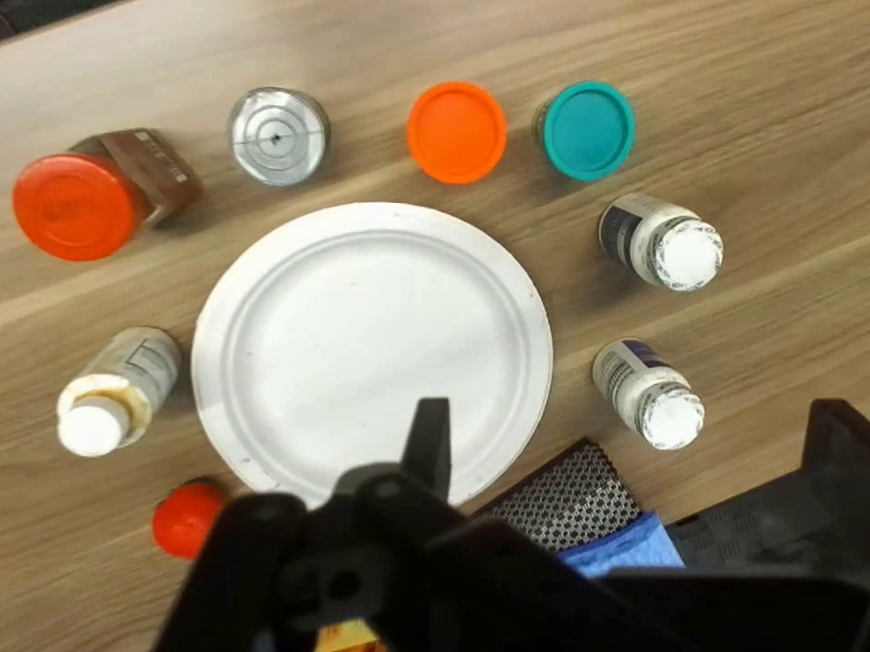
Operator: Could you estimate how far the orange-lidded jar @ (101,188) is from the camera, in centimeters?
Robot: about 26.9 centimeters
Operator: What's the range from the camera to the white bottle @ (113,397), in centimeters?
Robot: about 32.4 centimeters
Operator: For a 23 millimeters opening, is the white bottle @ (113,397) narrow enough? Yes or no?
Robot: no
